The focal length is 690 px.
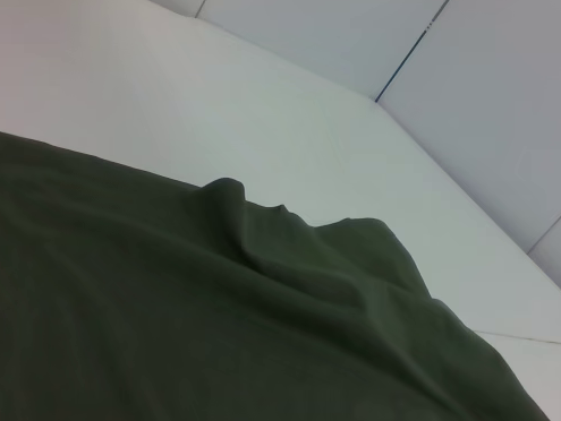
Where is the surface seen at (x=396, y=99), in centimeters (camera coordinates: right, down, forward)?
(20.3, -19.7, 122.9)

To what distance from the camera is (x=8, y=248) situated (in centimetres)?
35.7

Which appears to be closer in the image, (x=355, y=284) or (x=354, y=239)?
(x=355, y=284)

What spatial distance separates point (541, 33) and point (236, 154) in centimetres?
62.5

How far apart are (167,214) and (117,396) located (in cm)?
17.7

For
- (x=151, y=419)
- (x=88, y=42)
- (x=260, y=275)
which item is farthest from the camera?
(x=88, y=42)

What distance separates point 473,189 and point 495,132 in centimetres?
9.3

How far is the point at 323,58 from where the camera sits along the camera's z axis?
44.54 inches

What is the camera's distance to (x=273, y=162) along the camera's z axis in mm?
696

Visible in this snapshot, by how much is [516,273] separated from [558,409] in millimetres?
289

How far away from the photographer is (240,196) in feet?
1.682

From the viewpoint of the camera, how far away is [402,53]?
1.213 m

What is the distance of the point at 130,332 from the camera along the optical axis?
0.357 meters

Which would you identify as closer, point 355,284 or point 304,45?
point 355,284

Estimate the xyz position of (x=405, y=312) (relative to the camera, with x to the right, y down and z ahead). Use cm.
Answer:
(9.2, 7.6, 50.7)

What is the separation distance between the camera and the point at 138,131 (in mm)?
571

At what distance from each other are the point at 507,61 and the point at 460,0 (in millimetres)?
149

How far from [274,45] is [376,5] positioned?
0.182 meters

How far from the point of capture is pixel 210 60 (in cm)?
86.3

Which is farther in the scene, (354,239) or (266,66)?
(266,66)

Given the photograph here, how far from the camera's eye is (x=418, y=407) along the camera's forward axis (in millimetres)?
458

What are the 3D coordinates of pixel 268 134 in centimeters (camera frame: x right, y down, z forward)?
(-1.4, -8.4, 76.0)

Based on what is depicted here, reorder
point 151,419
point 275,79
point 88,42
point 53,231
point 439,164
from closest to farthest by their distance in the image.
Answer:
1. point 151,419
2. point 53,231
3. point 88,42
4. point 275,79
5. point 439,164
